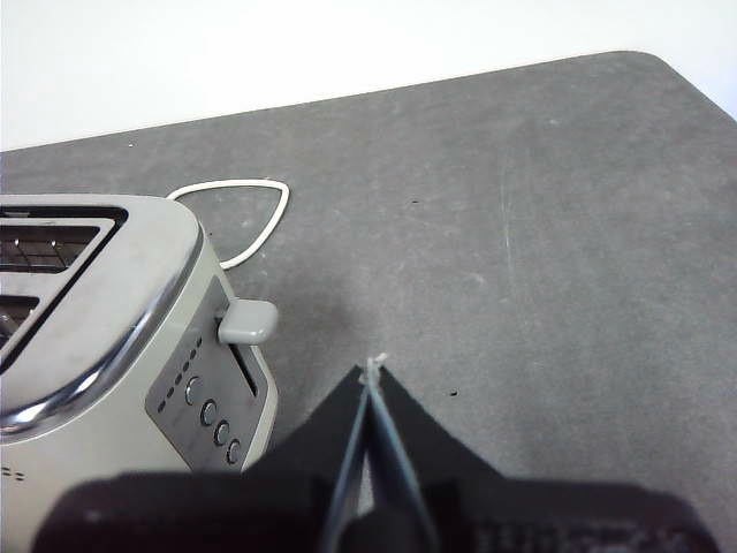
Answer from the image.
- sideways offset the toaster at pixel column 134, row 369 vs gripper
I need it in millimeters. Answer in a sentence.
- The off-center distance of the toaster at pixel column 134, row 369 from the gripper centerline is 102mm to the left.
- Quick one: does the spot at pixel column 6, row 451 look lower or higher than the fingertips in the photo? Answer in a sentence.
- In the photo, the spot at pixel column 6, row 451 appears lower than the fingertips.
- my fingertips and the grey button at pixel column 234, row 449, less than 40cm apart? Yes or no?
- yes
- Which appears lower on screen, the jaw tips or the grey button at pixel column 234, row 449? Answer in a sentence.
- In the photo, the grey button at pixel column 234, row 449 appears lower than the jaw tips.
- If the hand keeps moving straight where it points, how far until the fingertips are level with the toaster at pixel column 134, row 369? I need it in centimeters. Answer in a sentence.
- Looking down the gripper's axis, the fingertips are behind the toaster at pixel column 134, row 369 by 7.5cm.
